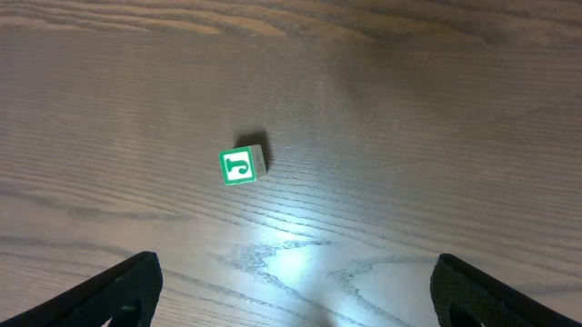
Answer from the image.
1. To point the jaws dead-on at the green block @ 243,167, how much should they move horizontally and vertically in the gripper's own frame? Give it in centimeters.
Left: 4 centimeters, down: 4 centimeters.
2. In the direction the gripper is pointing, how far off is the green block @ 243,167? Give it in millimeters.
150 millimeters.
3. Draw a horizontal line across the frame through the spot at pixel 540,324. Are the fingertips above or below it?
Above.
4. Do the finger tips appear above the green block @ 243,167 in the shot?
No.
